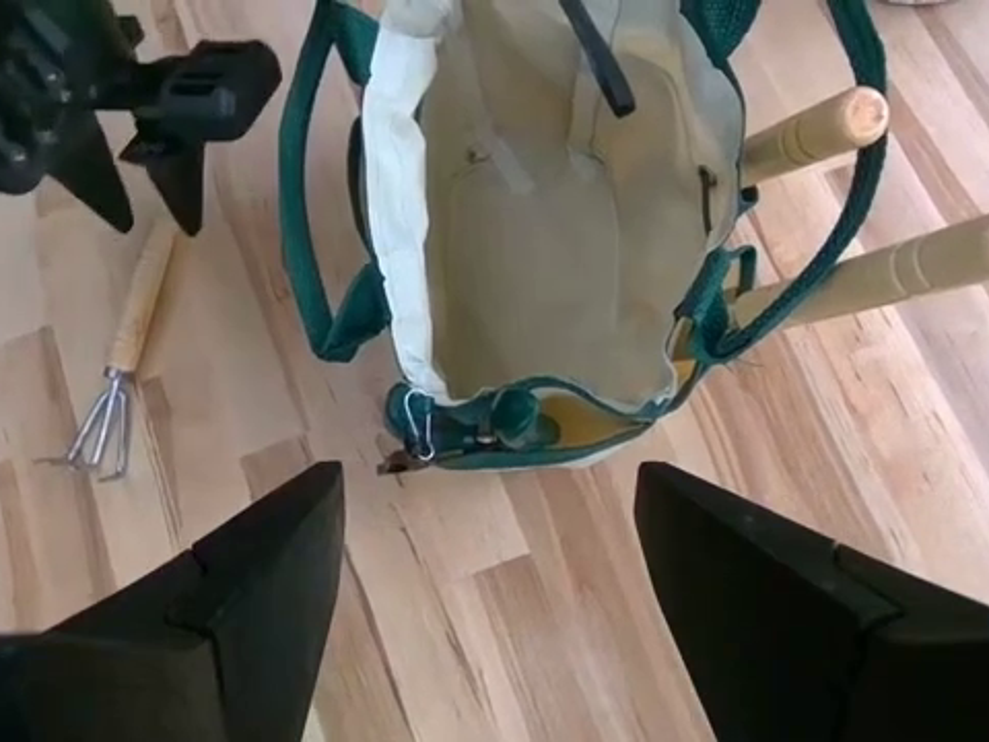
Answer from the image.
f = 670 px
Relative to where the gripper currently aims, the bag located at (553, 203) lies 53 mm to the right and 12 mm up.
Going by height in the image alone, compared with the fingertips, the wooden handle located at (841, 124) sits higher.
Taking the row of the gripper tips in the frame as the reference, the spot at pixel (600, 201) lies above it.
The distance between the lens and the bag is 377 mm.
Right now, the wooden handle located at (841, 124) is 159 mm from the gripper tips.
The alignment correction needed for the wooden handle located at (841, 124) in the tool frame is 104 mm to the right and 55 mm up.
